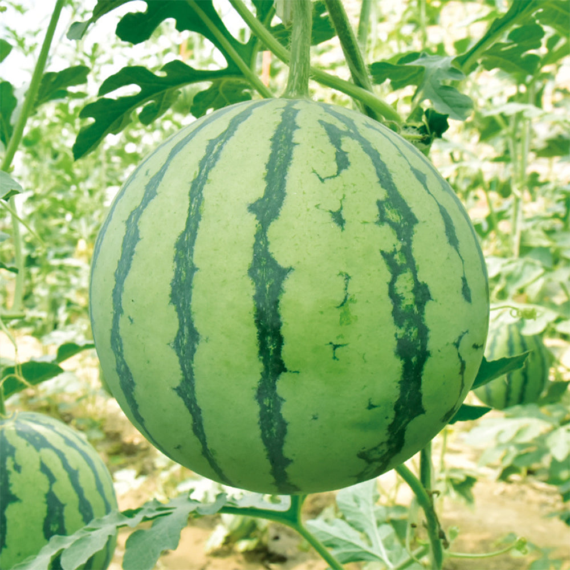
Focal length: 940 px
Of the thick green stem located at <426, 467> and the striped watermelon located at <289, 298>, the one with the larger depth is the thick green stem.
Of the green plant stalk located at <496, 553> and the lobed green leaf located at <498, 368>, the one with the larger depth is the green plant stalk.
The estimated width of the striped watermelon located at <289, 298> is 17.2 centimetres.
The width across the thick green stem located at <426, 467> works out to 0.7 centimetres.
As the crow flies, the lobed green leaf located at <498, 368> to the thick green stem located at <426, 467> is 8.0 centimetres.
